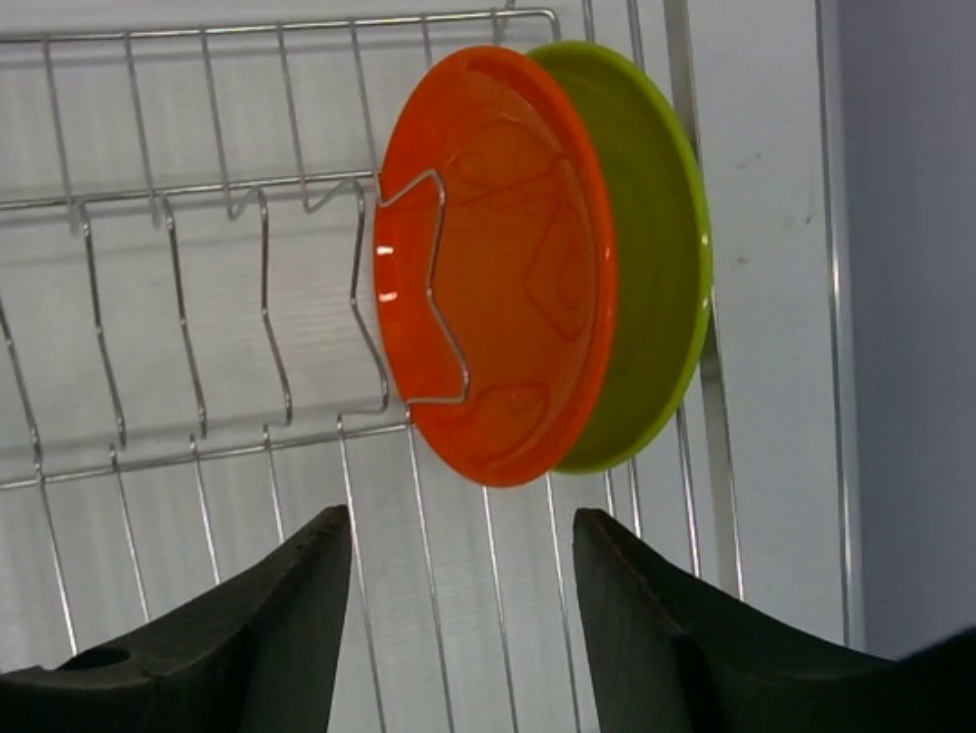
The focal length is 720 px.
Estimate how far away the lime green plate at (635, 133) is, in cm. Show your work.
Actual span ≈ 12.1 cm
Opposite edges: (614, 53), (640, 448)
Span in pixels = √((640 − 614)² + (448 − 53)²) = 396 px
Depth = focal length × actual span ÷ span in pixels = 720 × 12.1 ÷ 396 = 22.0 cm
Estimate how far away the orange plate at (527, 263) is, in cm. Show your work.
Actual span ≈ 14.1 cm
Opposite edges: (495, 48), (495, 485)
Span in pixels = 485 − 48 = 437 px
Depth = focal length × actual span ÷ span in pixels = 720 × 14.1 ÷ 437 = 23.2 cm
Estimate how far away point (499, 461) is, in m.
0.249
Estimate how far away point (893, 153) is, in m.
0.382
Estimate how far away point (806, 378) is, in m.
0.371
